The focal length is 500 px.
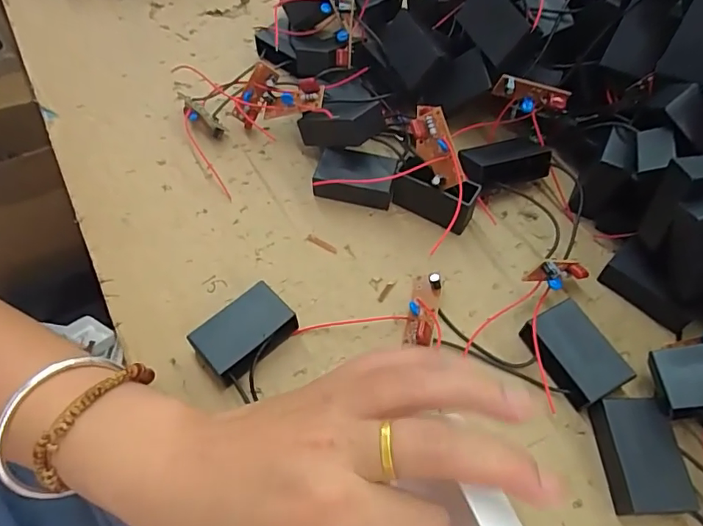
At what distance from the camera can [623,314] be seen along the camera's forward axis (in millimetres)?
272

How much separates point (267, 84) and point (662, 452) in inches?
11.45

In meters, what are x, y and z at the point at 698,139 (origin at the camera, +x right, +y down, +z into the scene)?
(0.171, -0.061, 0.246)

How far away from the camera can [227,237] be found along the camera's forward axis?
29.7 cm

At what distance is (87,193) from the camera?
0.312 metres

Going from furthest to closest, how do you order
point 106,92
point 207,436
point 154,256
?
point 106,92 → point 154,256 → point 207,436

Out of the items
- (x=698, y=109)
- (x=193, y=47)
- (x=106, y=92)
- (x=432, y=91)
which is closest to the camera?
(x=698, y=109)

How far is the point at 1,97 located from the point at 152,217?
4.027 ft

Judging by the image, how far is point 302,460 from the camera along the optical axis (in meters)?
0.167

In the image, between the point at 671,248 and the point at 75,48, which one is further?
the point at 75,48

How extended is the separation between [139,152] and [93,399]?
0.183 m

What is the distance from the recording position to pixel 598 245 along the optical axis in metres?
0.296

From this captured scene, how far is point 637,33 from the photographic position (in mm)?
290

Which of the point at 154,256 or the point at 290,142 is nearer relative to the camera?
the point at 154,256

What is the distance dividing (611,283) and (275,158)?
0.218 meters

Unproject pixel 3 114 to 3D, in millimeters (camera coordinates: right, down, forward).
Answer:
(-835, -356, 1196)

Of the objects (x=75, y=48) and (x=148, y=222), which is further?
(x=75, y=48)

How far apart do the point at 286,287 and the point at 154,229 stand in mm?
89

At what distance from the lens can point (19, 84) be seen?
1.208 m

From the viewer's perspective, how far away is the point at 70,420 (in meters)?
0.198

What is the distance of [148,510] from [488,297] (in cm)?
19.1

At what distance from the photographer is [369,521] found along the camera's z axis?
0.522ft

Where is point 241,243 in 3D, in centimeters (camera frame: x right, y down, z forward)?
(-6.5, -1.2, 29.6)
